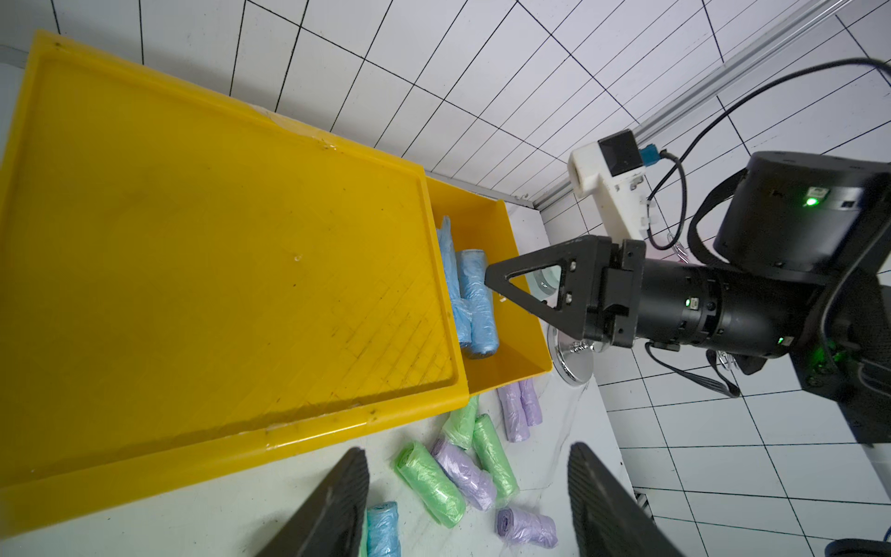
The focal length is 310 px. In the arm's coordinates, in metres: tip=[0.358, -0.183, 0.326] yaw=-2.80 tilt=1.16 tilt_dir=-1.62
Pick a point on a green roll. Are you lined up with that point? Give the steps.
Green roll: at (422, 472)
Where the gripper would land, going straight down: (248, 473)
Error right in the image ≈ 0.176 m
Error up in the image ≈ 0.002 m
Image right, in the arm's axes = (cos(yaw), sin(yaw)) = (cos(-2.80), sin(-2.80)) = (-0.942, -0.335)
Image up, in the arm's axes = (-sin(yaw), cos(yaw)) = (0.335, -0.942)
Move = error right × image right + error up × image up = 0.176 × (-0.942, -0.335) + 0.002 × (0.335, -0.942) = (-0.165, -0.061) m
Goal = tip + move = (0.358, -0.183) + (-0.165, -0.061) = (0.193, -0.244) m
Distance to move = √((-0.165)² + (-0.061)²) = 0.176 m
Lined up (within 0.02 m)? 0.176 ≥ 0.02, so no
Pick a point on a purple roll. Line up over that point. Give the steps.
Purple roll: at (474, 482)
Where the gripper would land, going straight down: (248, 473)
Error right in the image ≈ 0.260 m
Error up in the image ≈ -0.007 m
Image right, in the arm's axes = (cos(yaw), sin(yaw)) = (cos(-2.80), sin(-2.80)) = (-0.942, -0.335)
Image up, in the arm's axes = (-sin(yaw), cos(yaw)) = (0.335, -0.942)
Move = error right × image right + error up × image up = 0.260 × (-0.942, -0.335) + (-0.007) × (0.335, -0.942) = (-0.247, -0.081) m
Goal = tip + move = (0.358, -0.183) + (-0.247, -0.081) = (0.111, -0.264) m
Distance to move = √((-0.247)² + (-0.081)²) = 0.260 m
Lined up before moving (within 0.02 m)? 0.260 ≥ 0.02, so no
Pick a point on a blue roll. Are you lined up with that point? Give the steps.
Blue roll: at (471, 258)
Where the gripper would land, going straight down: (248, 473)
Error right in the image ≈ 0.110 m
Error up in the image ≈ 0.176 m
Image right, in the arm's axes = (cos(yaw), sin(yaw)) = (cos(-2.80), sin(-2.80)) = (-0.942, -0.335)
Image up, in the arm's axes = (-sin(yaw), cos(yaw)) = (0.335, -0.942)
Move = error right × image right + error up × image up = 0.110 × (-0.942, -0.335) + 0.176 × (0.335, -0.942) = (-0.045, -0.203) m
Goal = tip + move = (0.358, -0.183) + (-0.045, -0.203) = (0.313, -0.386) m
Distance to move = √((-0.045)² + (-0.203)²) = 0.208 m
Lined up (within 0.02 m)? 0.208 ≥ 0.02, so no
